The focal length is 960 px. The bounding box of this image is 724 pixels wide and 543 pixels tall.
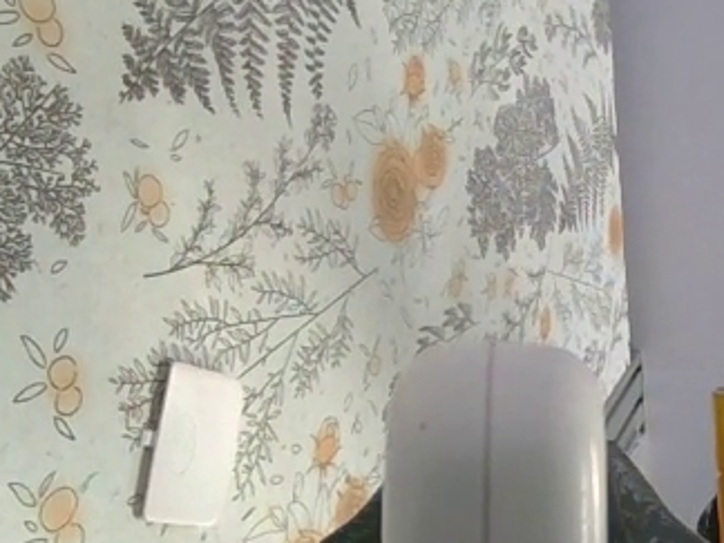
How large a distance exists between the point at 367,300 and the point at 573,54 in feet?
1.05

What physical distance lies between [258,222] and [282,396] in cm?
6.5

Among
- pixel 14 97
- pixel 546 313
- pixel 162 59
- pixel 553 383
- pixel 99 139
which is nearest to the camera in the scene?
pixel 553 383

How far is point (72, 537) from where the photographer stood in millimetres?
277

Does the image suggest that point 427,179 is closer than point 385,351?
No

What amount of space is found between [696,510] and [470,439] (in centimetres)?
86.2

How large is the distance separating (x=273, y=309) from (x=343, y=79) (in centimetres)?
10.1

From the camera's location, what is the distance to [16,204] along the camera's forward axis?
0.866 ft

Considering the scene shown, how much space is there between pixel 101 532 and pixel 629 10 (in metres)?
0.60

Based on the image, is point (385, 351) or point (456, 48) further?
point (456, 48)

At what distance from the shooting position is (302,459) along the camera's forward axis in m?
0.37

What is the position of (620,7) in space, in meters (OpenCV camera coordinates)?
(0.203, -0.207, 0.745)

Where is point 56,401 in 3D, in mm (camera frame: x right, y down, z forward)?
(-80, 35, 274)

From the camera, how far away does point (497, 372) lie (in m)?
0.07

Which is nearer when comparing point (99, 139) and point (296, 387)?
point (99, 139)

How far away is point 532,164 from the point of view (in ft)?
1.93

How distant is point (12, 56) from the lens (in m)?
0.26

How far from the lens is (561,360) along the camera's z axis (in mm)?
71

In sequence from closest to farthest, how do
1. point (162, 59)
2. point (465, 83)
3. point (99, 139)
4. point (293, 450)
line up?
point (99, 139), point (162, 59), point (293, 450), point (465, 83)

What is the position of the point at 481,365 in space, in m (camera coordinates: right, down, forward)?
(0.009, 0.007, 0.071)

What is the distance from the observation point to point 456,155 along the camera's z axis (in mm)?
492

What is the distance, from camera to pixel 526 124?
57.6 cm

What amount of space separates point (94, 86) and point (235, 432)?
121mm
